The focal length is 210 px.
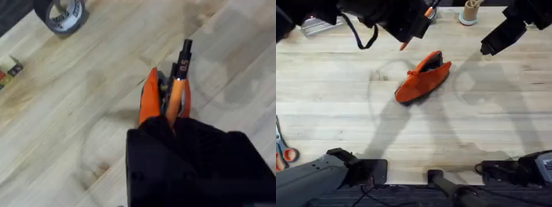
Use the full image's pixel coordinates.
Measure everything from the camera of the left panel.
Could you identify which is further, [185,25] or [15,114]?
[185,25]

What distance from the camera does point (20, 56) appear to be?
48.1 cm

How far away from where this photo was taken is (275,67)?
1.578ft

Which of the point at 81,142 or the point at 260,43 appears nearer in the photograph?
the point at 81,142

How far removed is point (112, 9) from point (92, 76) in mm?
173

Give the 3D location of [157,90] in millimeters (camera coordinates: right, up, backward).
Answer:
(34, 23, -376)

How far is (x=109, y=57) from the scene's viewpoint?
48.2 cm

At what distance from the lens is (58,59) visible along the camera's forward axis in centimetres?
48.0

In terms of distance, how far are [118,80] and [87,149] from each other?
0.17 m

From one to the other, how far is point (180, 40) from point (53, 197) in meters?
0.44

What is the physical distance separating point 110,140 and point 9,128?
231 millimetres

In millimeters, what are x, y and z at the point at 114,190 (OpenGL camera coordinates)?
(-49, -180, -432)

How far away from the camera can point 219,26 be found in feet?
1.63

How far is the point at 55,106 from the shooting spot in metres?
0.46

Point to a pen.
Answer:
(178, 86)

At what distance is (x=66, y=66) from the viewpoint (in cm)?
47.8

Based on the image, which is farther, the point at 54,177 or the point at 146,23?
the point at 146,23

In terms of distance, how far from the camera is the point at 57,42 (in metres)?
0.49
